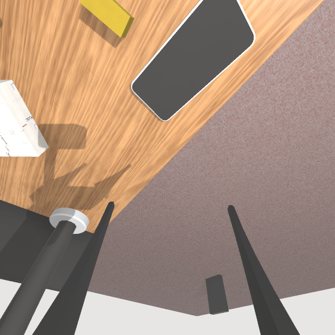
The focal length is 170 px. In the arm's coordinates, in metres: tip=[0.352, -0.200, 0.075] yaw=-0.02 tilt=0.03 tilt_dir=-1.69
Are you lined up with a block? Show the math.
Block: at (111, 14)
Going straight down, the gripper lands at: (173, 110)
Gap right in the image ~ -0.065 m
Gap up in the image ~ 0.100 m
Image right, in the arm's axes = (cos(yaw), sin(yaw)) = (cos(-0.02), sin(-0.02)) = (1.000, -0.020)
Image up, in the arm's axes = (-sin(yaw), cos(yaw)) = (0.020, 1.000)
Move = gap right * image right + gap up * image up = -0.065 * (1.000, -0.020) + 0.100 * (0.020, 1.000) = (-0.063, 0.101) m
Target = tip + move = (0.352, -0.200) + (-0.063, 0.101) = (0.289, -0.099) m
Length of the move = sqrt((-0.063)**2 + 0.101**2) = 0.119 m
Lined up (within 0.02 m)? 0.119 >= 0.02, so no
